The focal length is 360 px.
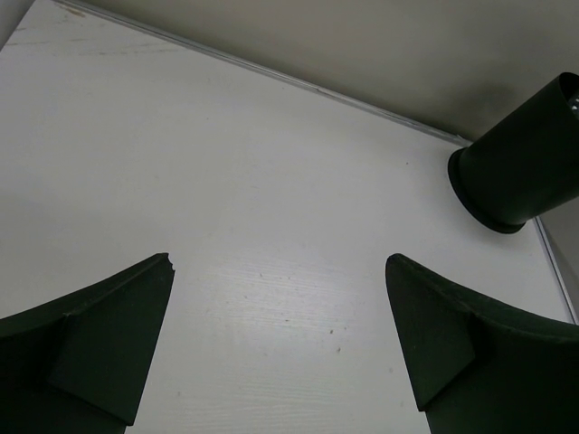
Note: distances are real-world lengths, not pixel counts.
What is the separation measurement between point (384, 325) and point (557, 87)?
515mm

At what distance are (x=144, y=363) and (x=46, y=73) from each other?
1.889 feet

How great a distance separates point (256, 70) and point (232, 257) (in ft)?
1.33

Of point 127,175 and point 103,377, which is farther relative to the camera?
point 127,175

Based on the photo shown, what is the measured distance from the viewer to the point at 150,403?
389 millimetres

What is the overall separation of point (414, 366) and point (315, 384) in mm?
392

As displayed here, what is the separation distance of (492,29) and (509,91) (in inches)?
7.36

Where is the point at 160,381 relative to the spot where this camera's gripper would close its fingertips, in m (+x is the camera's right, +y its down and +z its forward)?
(-0.145, 0.166, 0.253)

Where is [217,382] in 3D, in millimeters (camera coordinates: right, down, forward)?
(-90, 193, 425)

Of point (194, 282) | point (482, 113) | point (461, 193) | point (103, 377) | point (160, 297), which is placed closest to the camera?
point (103, 377)

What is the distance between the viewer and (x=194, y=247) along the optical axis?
0.49m

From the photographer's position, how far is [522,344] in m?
0.06

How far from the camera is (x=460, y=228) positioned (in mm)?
733

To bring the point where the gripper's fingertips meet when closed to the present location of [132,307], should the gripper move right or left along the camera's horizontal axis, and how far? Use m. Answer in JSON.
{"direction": "left", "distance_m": 0.046}

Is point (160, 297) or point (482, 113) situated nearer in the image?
point (160, 297)

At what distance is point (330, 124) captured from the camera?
71.8cm

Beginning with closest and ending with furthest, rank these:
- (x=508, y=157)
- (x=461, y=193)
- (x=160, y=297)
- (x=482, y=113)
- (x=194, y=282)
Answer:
(x=160, y=297), (x=194, y=282), (x=508, y=157), (x=461, y=193), (x=482, y=113)

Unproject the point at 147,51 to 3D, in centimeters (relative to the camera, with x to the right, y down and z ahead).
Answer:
(-25.4, -30.1, 61.8)

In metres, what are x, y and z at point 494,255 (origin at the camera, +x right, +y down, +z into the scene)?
(0.424, 0.070, 0.736)

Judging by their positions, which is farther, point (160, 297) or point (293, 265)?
point (293, 265)

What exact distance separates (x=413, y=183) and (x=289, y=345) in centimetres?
44.0

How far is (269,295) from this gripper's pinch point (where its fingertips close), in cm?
36.4

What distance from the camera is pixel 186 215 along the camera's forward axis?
0.51 metres

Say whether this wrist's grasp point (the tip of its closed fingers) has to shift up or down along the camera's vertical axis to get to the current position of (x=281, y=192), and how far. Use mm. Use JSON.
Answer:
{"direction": "up", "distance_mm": 66}

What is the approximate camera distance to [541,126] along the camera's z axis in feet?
2.05

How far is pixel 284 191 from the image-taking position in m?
0.59

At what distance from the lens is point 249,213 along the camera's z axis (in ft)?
1.80
